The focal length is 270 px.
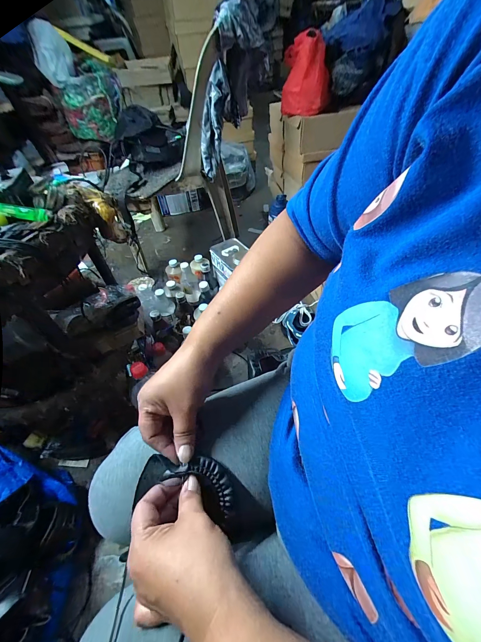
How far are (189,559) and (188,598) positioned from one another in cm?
1.9

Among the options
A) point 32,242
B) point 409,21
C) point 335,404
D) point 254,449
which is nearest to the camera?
point 335,404

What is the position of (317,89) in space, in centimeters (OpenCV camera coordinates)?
(23.9, -71.8, 83.4)

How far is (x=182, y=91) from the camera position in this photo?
1415mm

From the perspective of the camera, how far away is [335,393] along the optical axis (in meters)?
0.171

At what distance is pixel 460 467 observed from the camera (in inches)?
4.50

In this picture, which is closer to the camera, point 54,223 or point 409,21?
point 54,223

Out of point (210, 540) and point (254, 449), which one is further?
point (254, 449)

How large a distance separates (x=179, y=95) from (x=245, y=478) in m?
1.800

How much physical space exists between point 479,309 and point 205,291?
0.789 metres

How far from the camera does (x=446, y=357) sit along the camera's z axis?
0.124 meters

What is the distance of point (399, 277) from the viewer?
0.480 feet

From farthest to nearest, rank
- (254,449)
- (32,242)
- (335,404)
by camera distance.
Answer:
(32,242) → (254,449) → (335,404)

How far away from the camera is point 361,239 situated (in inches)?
6.64

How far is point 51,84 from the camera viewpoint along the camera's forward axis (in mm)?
1271

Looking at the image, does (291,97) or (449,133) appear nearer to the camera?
(449,133)

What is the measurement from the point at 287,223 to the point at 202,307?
0.577m

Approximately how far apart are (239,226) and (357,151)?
1.247 metres

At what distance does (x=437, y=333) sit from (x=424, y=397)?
31 mm

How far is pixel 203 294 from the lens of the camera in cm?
89.3

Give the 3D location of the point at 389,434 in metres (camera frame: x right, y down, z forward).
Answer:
(0.075, 0.057, 0.135)

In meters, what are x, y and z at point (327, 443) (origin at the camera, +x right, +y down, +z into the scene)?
(0.060, 0.084, 0.185)

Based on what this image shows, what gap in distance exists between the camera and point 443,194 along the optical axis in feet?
0.442
